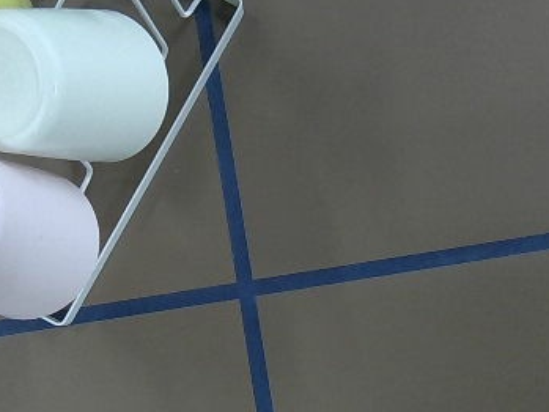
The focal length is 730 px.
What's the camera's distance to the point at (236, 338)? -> Approx. 436mm.
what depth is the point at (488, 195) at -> Approx. 448mm.
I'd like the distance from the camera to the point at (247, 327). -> Approx. 437mm.
